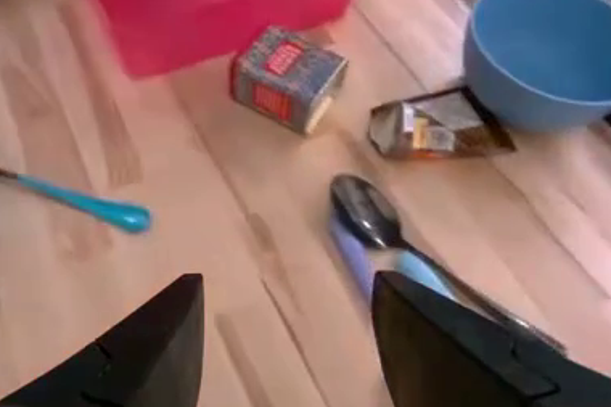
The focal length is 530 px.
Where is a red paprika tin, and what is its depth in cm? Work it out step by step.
Pixel: (287, 79)
Edges: (264, 115), (304, 38)
Apparent size = sqrt((304 - 264)**2 + (115 - 38)**2) = 87 px
Real size ~ 7.3 cm
Distance = focal length * real size / apparent size = 530 * 7.3 / 87 = 44.5 cm
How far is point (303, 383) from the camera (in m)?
0.346
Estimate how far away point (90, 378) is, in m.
0.064
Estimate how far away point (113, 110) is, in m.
0.454
